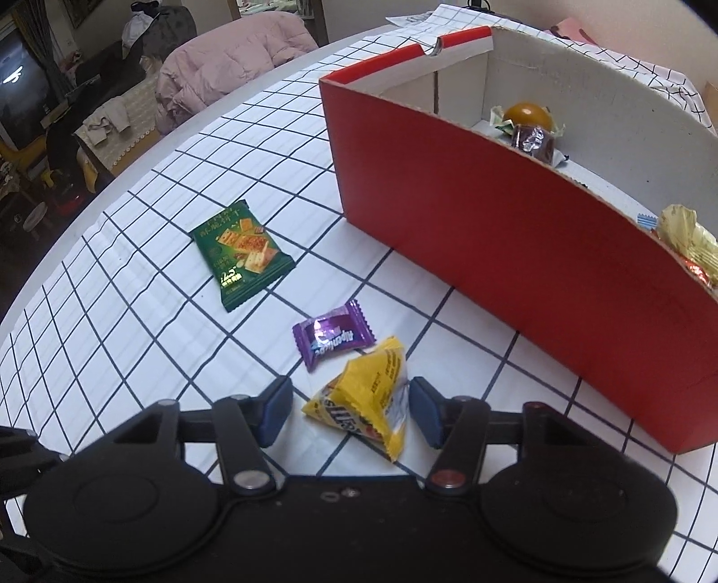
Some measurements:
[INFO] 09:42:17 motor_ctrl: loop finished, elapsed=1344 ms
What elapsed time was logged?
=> 1344 ms
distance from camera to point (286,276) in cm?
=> 21.3
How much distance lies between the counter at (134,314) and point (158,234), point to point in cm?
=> 8.1
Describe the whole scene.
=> A black gripper reaches over a table covered with a white cloth patterned with dark grid lines, where small green, purple and yellow packets lie. A red open box with a pale interior stands on the right, holding a few wrapped items and a small round orange item. In the background there is a cluttered room with a pink padded jacket or cover.
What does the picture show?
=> A robot gripper at a yellow packet on a grid-patterned tablecloth, near other small packets and a red box.
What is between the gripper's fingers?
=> A yellow snack packet
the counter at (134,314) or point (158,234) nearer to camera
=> counter at (134,314)
